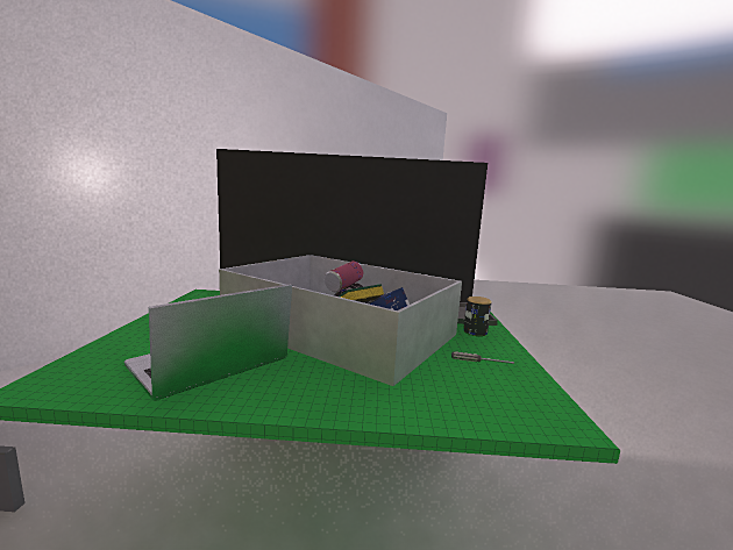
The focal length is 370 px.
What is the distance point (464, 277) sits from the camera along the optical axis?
1.705 meters

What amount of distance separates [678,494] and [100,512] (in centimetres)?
236.8

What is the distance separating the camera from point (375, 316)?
31.99 inches

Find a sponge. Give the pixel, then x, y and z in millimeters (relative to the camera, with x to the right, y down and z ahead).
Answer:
(363, 293), at (-7, 49, 966)

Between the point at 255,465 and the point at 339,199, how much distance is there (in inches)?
49.07

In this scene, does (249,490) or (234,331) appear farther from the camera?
(249,490)

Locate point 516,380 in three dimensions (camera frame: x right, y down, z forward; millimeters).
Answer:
(351, 249, 869)

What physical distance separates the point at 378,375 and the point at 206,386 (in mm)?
365

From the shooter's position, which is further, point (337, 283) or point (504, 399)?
point (337, 283)

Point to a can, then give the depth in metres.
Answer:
(477, 315), 1.121 metres

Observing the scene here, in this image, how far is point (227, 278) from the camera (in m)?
1.077

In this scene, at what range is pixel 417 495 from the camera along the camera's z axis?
1.537m

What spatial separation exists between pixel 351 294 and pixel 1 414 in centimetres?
71.2

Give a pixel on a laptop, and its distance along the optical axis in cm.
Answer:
(212, 340), 76.1 cm

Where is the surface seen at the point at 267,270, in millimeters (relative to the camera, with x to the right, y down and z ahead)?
(-332, -15, 1240)

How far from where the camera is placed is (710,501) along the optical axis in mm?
1586

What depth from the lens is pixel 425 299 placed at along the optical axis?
2.917 feet

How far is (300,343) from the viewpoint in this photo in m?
0.952

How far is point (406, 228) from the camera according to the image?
65.68 inches

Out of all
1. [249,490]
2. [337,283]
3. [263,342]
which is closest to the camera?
[263,342]
